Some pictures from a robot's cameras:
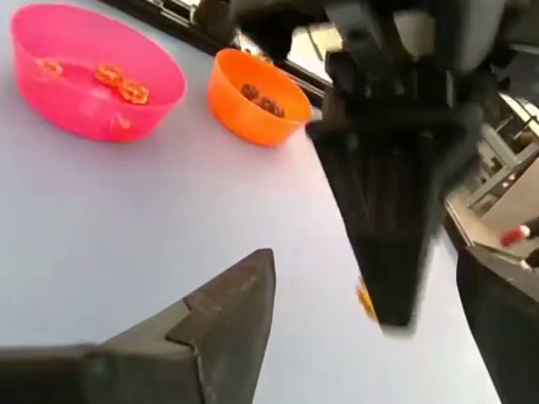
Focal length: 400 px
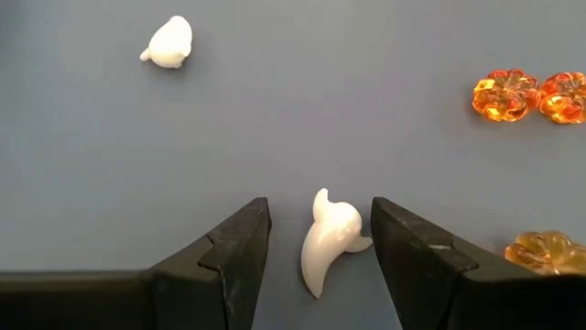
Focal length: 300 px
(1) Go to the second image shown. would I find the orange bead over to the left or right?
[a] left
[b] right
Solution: [b] right
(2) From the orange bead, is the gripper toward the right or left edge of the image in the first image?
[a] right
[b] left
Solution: [a] right
